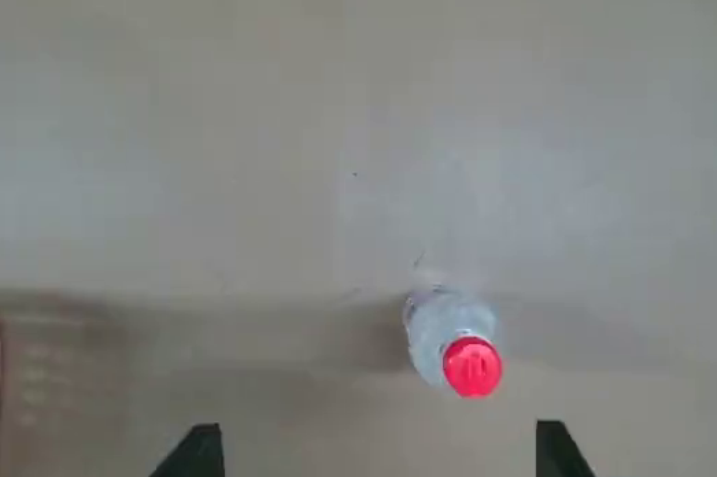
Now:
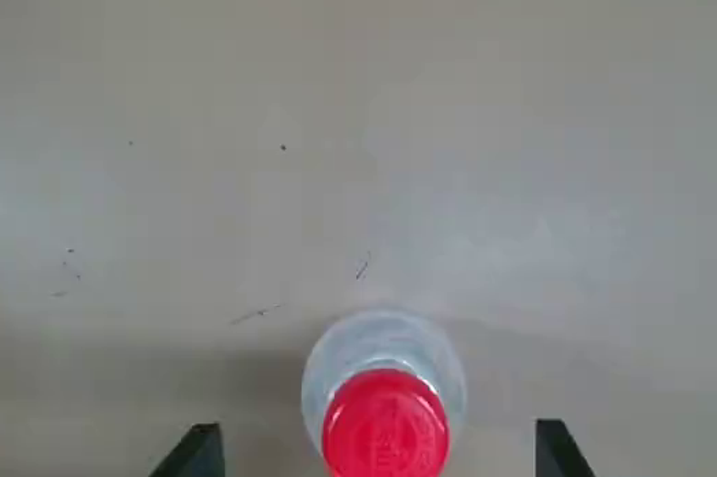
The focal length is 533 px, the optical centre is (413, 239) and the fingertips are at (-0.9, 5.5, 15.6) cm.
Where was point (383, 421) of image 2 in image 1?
[472, 361]
